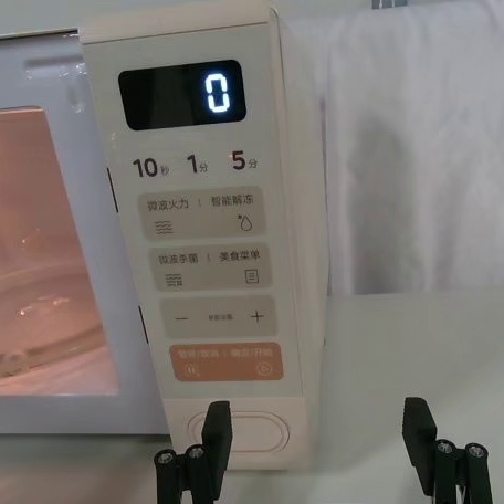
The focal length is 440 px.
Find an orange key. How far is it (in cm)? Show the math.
Location: (226, 361)
Opposite edges: (173, 364), (282, 360)
Size in the image = √((282 − 173)² + (364 − 360)²) = 109 px
Physical size ≈ 5.8 cm
Depth = focal length × physical size ÷ size in the image = 440 × 5.8 ÷ 109 = 23.4 cm
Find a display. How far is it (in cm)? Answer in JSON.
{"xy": [182, 93], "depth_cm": 18.1}
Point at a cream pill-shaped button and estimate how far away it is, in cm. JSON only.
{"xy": [247, 428], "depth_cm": 24.3}
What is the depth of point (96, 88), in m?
0.183
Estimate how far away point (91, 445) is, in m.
0.300
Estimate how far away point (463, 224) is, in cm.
53.9
